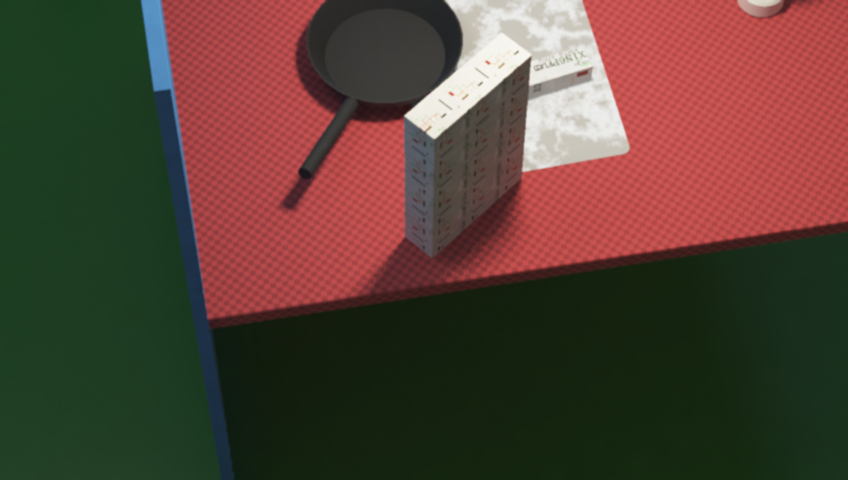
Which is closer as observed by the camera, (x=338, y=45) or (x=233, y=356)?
(x=338, y=45)

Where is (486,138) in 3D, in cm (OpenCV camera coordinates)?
(8.7, -14.2, 293.5)

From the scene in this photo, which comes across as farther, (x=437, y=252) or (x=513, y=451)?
(x=513, y=451)

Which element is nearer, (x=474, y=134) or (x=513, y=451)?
(x=474, y=134)

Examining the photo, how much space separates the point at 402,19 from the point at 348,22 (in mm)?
84

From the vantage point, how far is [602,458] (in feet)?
11.73

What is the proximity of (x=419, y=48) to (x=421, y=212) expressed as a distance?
0.38m

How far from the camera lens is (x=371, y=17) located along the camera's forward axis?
10.786 feet

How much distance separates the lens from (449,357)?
3679 millimetres

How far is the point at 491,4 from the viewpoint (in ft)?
10.85

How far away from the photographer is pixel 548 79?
3185 millimetres

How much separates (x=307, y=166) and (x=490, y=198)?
0.895ft

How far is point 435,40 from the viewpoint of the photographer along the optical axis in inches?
128.50

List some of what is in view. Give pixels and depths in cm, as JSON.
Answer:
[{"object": "box", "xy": [465, 144], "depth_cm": 289.1}]

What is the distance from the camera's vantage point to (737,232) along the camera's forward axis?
10.117ft

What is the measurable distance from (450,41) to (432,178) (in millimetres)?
425

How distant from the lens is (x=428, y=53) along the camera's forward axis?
10.664 ft

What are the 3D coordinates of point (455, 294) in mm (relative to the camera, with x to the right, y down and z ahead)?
(56, 97, 3748)
